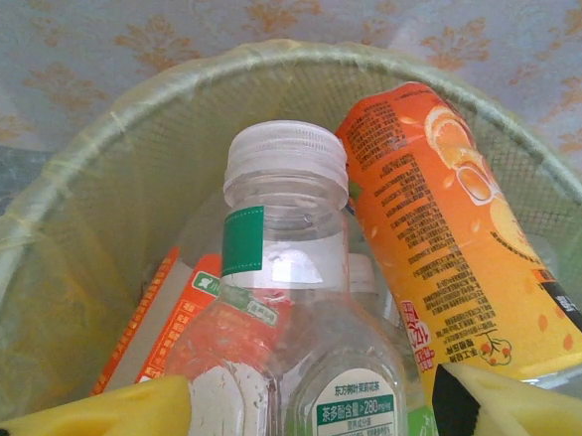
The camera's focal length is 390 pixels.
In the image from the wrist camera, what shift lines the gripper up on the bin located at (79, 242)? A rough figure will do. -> 8 cm to the left, 1 cm up
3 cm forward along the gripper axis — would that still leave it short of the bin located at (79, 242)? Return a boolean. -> true
